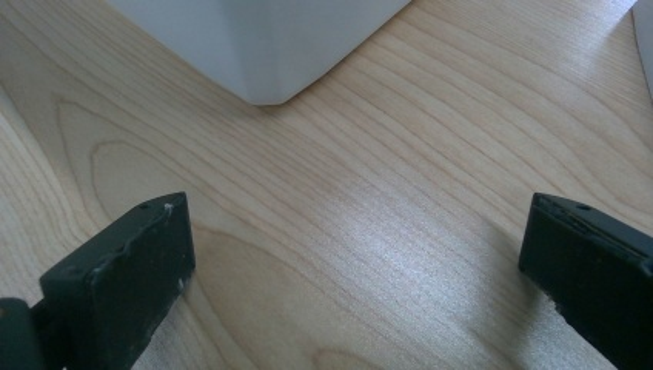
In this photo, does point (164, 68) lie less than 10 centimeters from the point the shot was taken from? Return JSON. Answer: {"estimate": false}
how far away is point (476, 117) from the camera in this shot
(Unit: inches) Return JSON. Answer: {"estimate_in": 4.8}
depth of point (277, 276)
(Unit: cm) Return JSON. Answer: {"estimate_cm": 9.7}
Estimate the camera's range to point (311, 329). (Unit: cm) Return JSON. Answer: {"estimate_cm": 9.0}
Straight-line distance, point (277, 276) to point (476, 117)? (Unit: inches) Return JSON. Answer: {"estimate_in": 3.5}
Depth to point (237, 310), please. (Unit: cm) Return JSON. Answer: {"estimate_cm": 9.3}
